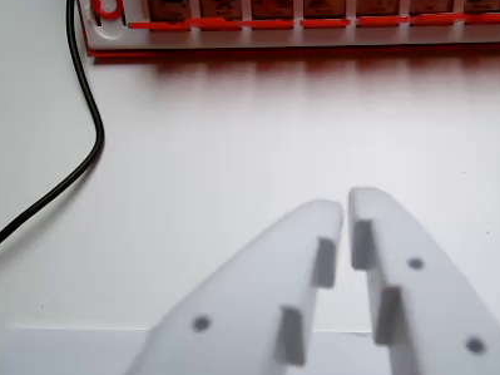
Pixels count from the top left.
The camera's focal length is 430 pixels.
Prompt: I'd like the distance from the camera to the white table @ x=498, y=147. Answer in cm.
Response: approx. 22.8 cm

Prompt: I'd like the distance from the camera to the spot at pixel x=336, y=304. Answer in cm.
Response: approx. 21.2 cm

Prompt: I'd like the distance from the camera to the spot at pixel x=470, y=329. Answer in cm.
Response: approx. 6.1 cm

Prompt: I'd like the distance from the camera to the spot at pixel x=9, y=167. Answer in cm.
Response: approx. 26.8 cm

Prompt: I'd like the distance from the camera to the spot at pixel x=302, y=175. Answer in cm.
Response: approx. 24.0 cm

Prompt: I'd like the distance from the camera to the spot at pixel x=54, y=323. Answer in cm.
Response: approx. 23.0 cm

